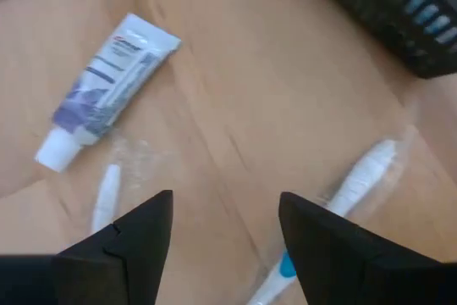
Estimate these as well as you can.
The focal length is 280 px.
Prompt: Sideways adjustment for the toothpaste tube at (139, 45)?
Response: left 1.9 inches

Prompt: How far across, left or right, is the toothbrush at (366, 173) from the jaws?
Response: right 2.9 inches

Prompt: How far in the gripper's pointing direction does the toothbrush at (366, 173) lie beyond the fingertips?
Response: approximately 1.4 inches

Prompt: Looking at the wrist camera feed, what's the up/down separation between the toothpaste tube and the gripper's pointing line?
Response: up 2.3 inches

